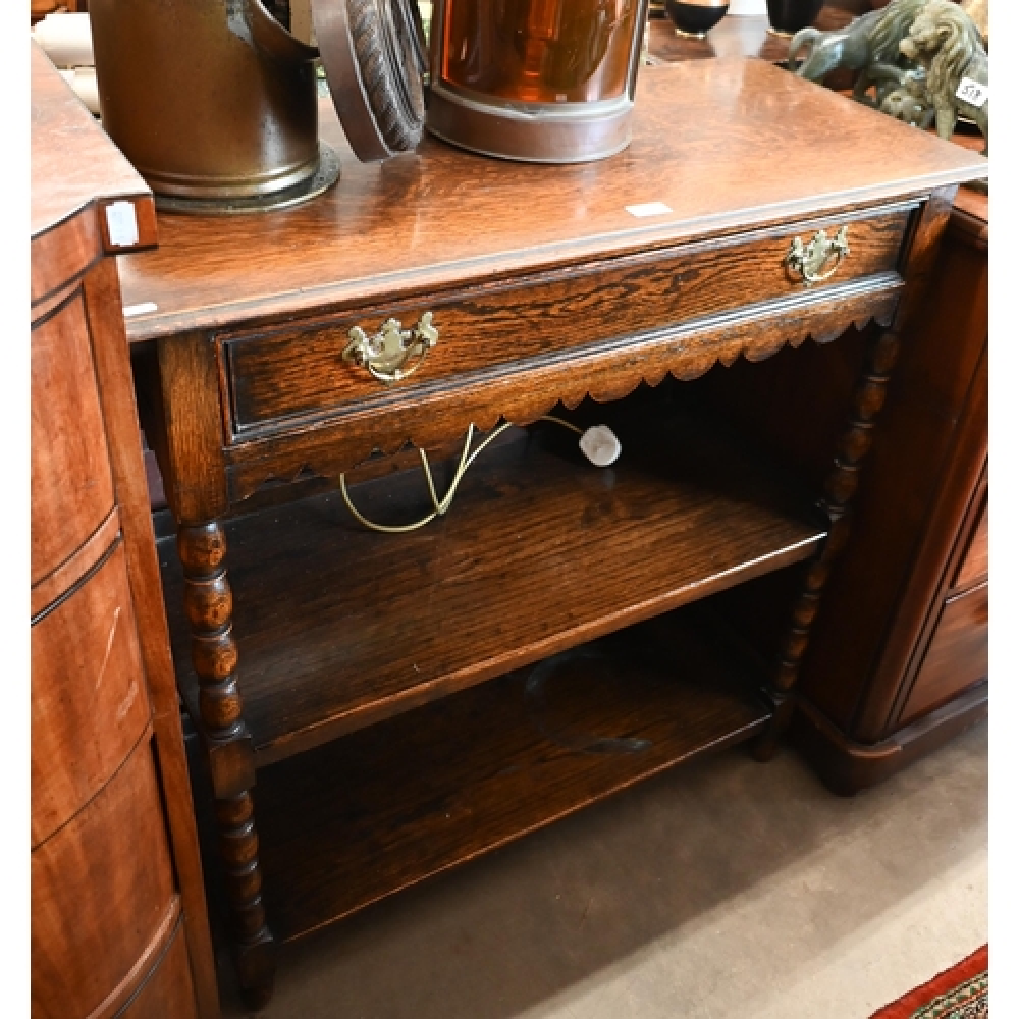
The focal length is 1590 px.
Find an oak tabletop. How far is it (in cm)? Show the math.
Location: (543, 210)
Edge pixels: (127, 284), (977, 155)
Span in pixels = sqrt((977 - 127)**2 + (284 - 155)**2) = 860 px
Physical span ~ 74.8 cm
Depth = focal length * physical span / span in pixels = 1590 * 74.8 / 860 = 138.3 cm
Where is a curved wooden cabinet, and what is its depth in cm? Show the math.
Location: (914, 551)
Edge pixels: (869, 783), (979, 196)
Span in pixels = sqrt((979 - 869)**2 + (783 - 196)**2) = 597 px
Physical span ~ 66.6 cm
Depth = focal length * physical span / span in pixels = 1590 * 66.6 / 597 = 177.4 cm
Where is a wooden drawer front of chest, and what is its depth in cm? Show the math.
Location: (530, 323)
Edge pixels: (225, 390), (903, 231)
Span in pixels = sqrt((903 - 225)**2 + (390 - 231)**2) = 696 px
Physical span ~ 59.5 cm
Depth = focal length * physical span / span in pixels = 1590 * 59.5 / 696 = 135.9 cm
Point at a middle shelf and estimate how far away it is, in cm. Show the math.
Location: (490, 565)
Edge pixels: (178, 663), (795, 486)
Span in pixels = sqrt((795 - 178)**2 + (663 - 486)**2) = 642 px
Physical span ~ 67.0 cm
Depth = focal length * physical span / span in pixels = 1590 * 67.0 / 642 = 165.9 cm
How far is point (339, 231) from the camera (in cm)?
131.2
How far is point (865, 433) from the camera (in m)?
1.687
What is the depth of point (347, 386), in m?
1.302
